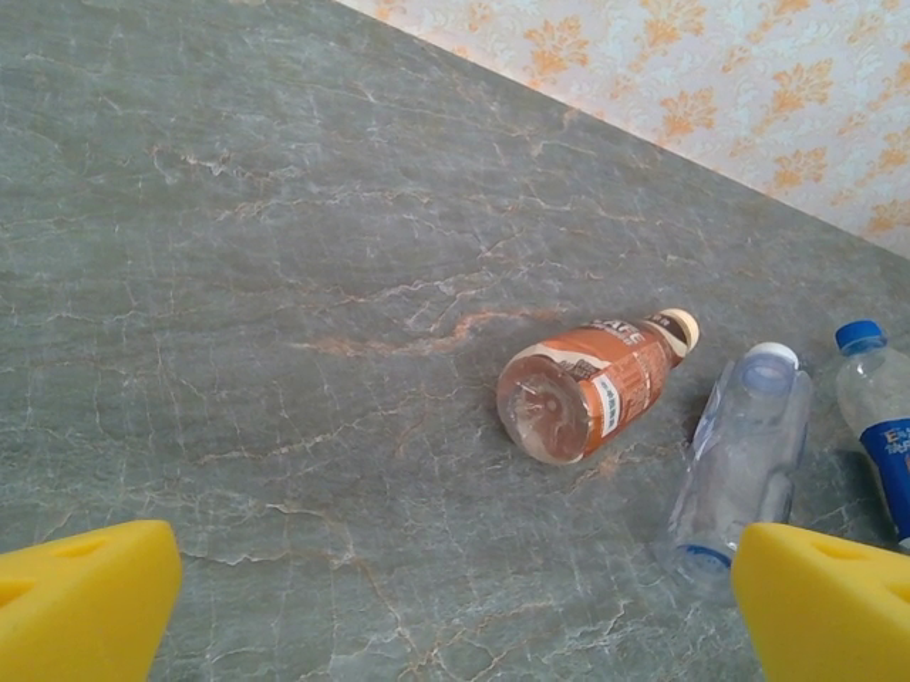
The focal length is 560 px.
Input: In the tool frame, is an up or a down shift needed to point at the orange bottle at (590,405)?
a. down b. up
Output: a. down
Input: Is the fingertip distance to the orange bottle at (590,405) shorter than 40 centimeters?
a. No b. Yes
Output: b. Yes
